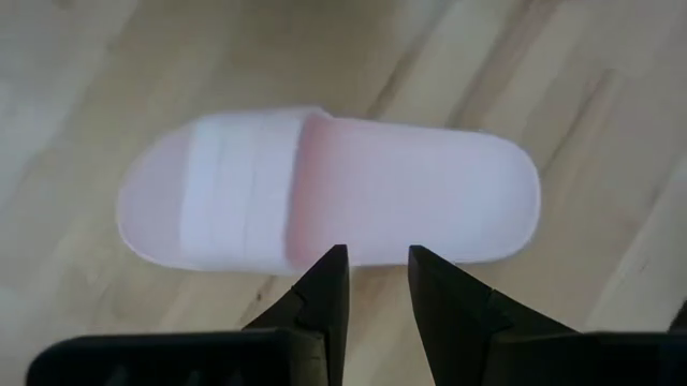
Hey, which is nearer the camera, the pink slide located at (334, 188) or point (39, 38)?
a. point (39, 38) b. the pink slide located at (334, 188)
Answer: b. the pink slide located at (334, 188)
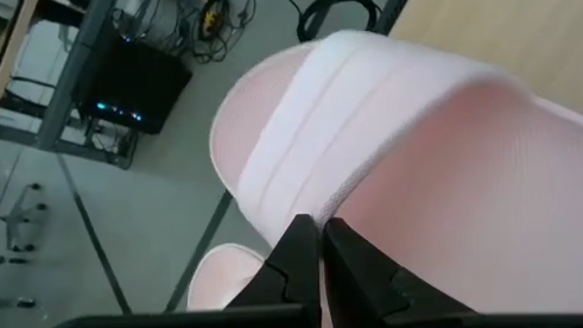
Hey, which is nearer the camera, point (112, 215) or the shelf plank located at (545, 17)?
a. point (112, 215) b. the shelf plank located at (545, 17)
Answer: b. the shelf plank located at (545, 17)
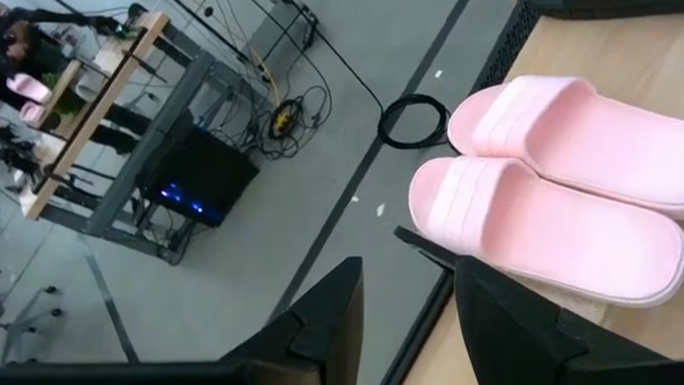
Hey, which is nearer the camera, point (125, 298) or the pink slides located at (569, 182)?
a. point (125, 298) b. the pink slides located at (569, 182)
Answer: b. the pink slides located at (569, 182)
